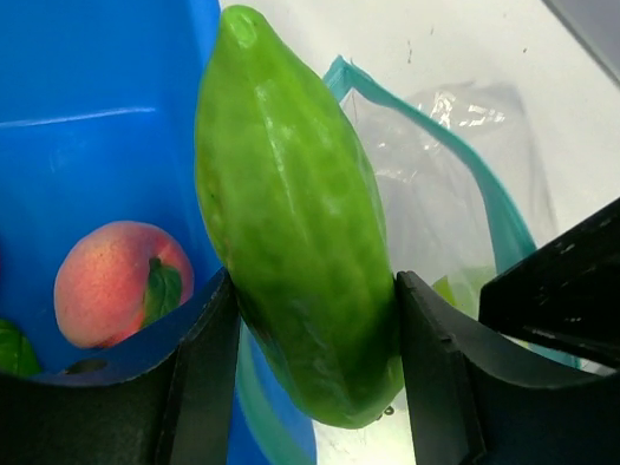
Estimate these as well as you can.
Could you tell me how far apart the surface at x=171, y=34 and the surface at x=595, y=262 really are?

They're about 26.6 centimeters apart.

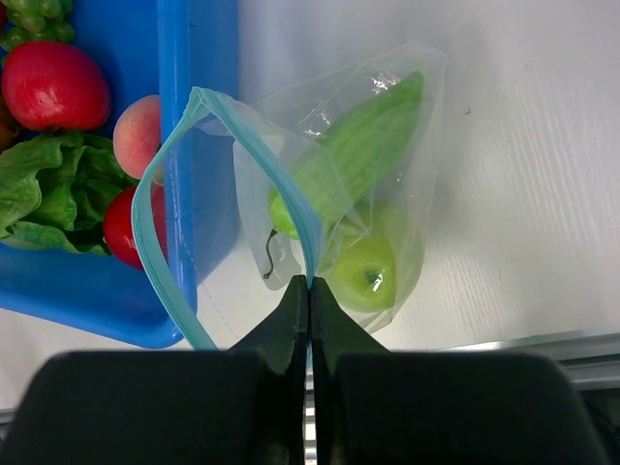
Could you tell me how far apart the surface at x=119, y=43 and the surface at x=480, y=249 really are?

They're about 36.8 centimeters apart.

